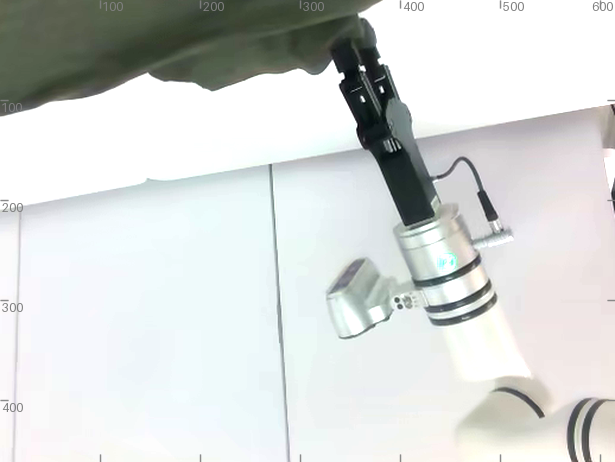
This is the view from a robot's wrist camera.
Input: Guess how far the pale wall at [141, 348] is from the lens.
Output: 37.3 inches
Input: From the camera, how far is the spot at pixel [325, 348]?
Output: 34.4 inches
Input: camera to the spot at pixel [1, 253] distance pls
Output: 41.3 inches
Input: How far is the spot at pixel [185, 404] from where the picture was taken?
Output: 35.8 inches
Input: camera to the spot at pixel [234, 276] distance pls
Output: 36.8 inches
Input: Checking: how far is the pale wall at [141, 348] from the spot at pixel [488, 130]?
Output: 20.6 inches
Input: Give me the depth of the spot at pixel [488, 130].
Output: 34.9 inches
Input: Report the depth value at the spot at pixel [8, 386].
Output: 39.0 inches
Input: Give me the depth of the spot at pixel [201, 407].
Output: 35.5 inches
